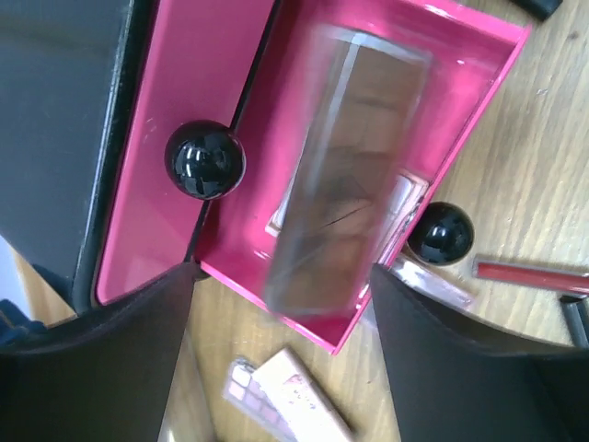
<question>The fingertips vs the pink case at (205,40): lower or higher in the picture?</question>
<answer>Lower.</answer>
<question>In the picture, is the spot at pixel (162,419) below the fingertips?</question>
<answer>Yes.</answer>
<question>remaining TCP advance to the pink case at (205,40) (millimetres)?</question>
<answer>44 mm.</answer>
